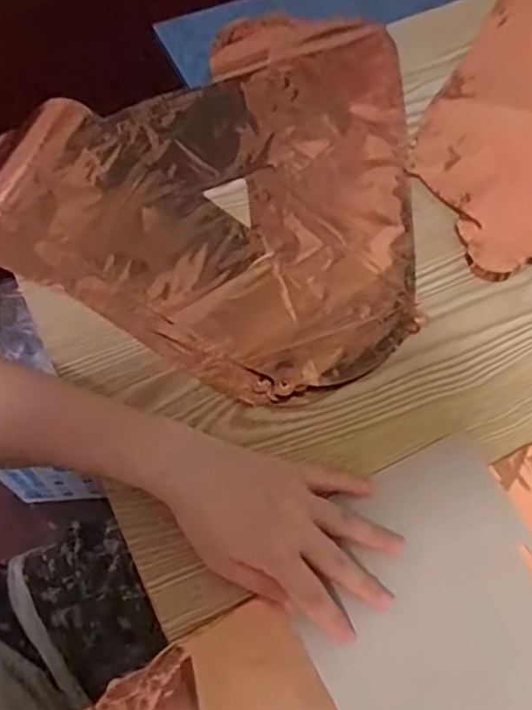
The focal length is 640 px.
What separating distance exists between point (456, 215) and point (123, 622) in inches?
16.11

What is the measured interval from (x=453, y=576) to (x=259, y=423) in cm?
15.8

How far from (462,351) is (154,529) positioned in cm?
25.4

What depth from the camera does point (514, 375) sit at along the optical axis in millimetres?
466

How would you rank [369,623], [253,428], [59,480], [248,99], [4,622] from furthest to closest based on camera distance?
[59,480], [248,99], [4,622], [253,428], [369,623]

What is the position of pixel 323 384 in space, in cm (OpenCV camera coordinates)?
(4.0, 2.1, 44.8)

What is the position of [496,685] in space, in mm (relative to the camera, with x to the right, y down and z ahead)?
(135, 194, 366)

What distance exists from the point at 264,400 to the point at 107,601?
196 mm

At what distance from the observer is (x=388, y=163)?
1.799 feet

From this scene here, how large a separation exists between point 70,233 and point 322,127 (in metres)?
0.232

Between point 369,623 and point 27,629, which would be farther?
point 27,629

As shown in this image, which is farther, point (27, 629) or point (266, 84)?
point (266, 84)

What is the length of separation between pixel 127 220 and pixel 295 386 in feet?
0.624

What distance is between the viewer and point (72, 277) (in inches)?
18.91

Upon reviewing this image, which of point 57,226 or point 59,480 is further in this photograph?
point 59,480

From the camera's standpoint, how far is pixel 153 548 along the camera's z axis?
0.390 m

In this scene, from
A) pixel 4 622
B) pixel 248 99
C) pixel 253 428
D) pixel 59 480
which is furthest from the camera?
pixel 59 480

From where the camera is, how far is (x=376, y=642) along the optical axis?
0.373 m

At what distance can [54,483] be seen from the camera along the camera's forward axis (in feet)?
3.505

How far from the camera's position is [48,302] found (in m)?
0.468

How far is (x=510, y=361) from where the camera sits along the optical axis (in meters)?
0.471

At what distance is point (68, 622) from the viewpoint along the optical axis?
1.574ft

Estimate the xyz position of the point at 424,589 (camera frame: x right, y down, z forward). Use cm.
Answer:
(9.8, 14.5, 38.8)
